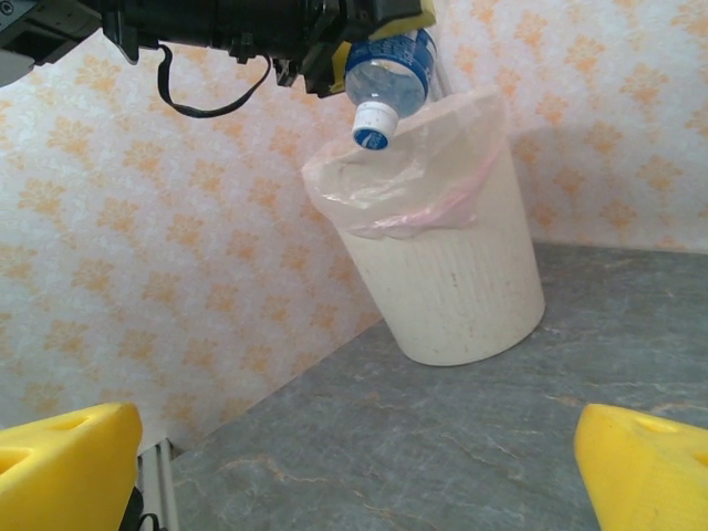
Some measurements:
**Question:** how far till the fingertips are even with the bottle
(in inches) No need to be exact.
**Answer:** About 10 inches along the axis.

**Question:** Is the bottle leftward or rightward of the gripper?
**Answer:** right

